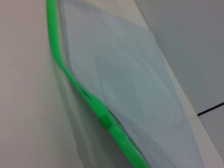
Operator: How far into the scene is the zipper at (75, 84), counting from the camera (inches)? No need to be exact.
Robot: 9in
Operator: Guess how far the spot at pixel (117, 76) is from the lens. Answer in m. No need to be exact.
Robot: 0.29m
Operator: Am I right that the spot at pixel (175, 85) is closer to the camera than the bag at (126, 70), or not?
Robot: no
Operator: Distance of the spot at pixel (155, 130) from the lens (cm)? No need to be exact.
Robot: 28cm
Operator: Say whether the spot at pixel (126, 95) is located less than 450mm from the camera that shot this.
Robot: yes
